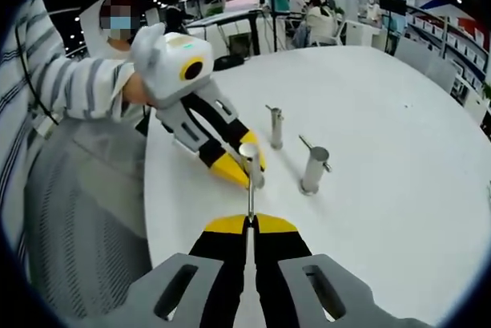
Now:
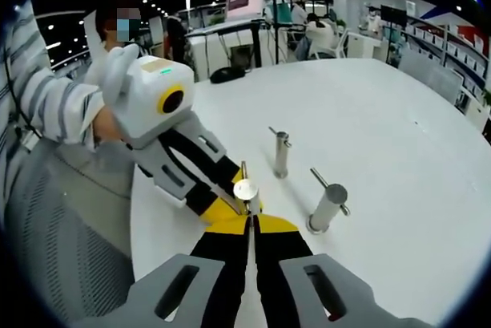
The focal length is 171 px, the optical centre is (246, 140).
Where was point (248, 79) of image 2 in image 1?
[247, 66]
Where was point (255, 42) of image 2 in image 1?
[253, 31]
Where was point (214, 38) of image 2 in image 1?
[213, 29]
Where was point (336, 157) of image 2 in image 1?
[325, 132]
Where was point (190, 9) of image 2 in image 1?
out of view
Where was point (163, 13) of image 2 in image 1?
[160, 4]
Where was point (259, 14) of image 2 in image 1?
[256, 4]
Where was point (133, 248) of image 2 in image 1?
[147, 215]
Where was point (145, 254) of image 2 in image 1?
[159, 221]
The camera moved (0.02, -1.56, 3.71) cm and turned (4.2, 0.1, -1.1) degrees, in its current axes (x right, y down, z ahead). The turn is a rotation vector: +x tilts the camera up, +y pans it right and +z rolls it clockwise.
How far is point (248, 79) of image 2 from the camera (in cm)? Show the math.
In image 1: (247, 66)
Lens distortion: too large to triangulate
Depth by eye ~ 47.7 cm
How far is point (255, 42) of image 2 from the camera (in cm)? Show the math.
In image 1: (253, 31)
Lens distortion: too large to triangulate
Depth by eye ~ 76.9 cm
